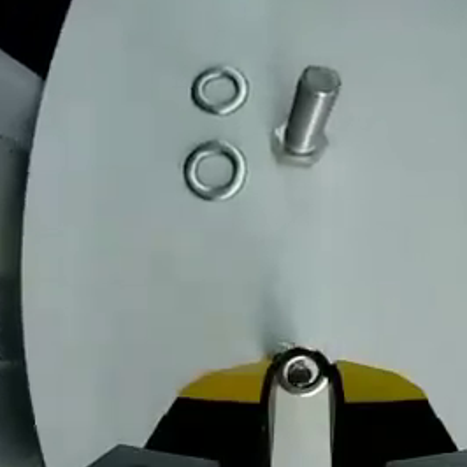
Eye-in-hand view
Can you estimate how wide the small metal washer at pixel (x=215, y=148) actually is?

0.035 meters

Give me the range from the camera to the small metal washer at pixel (x=215, y=148).

0.213 meters

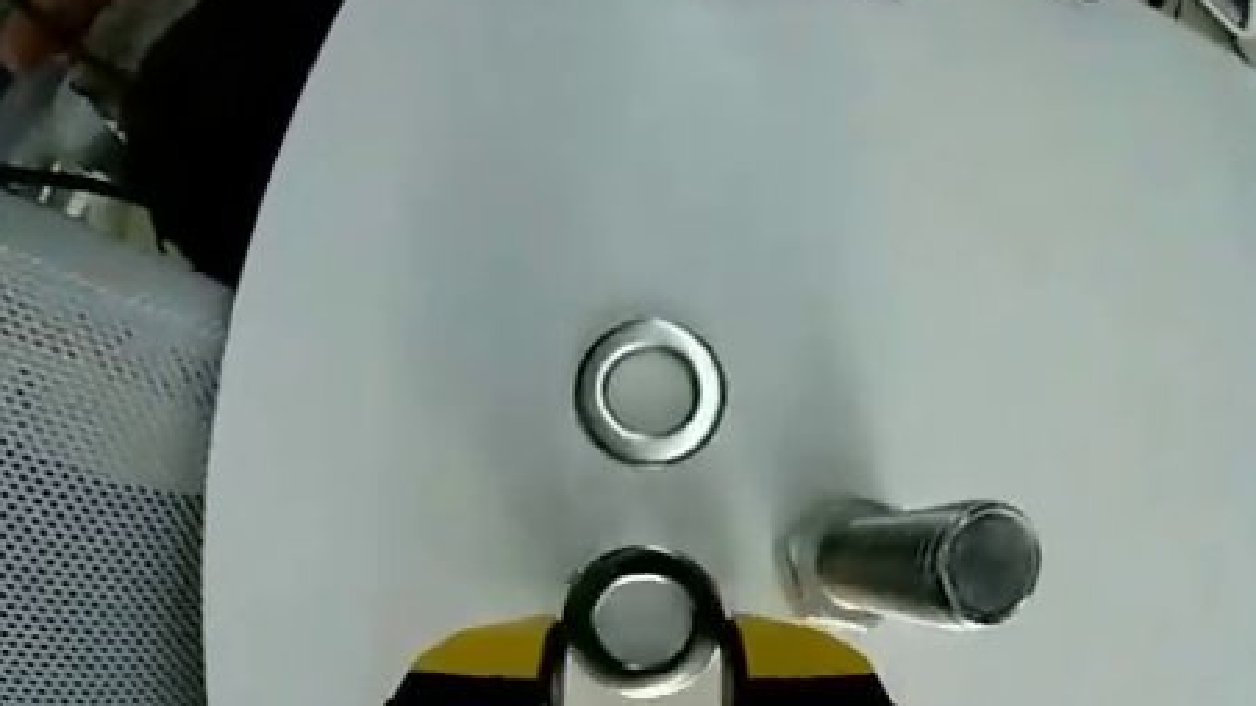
Give me the range from the camera to the small metal washer at pixel (x=643, y=334).

0.146 meters

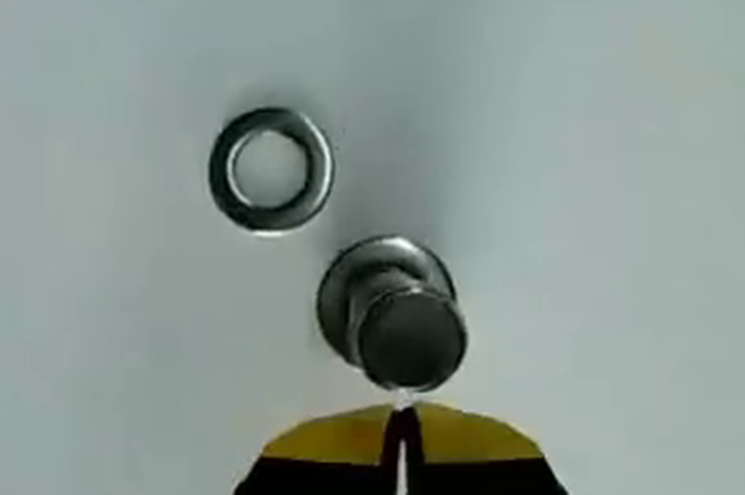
Give me the range from the camera to the grey metal washer at pixel (x=268, y=221).

0.148 meters

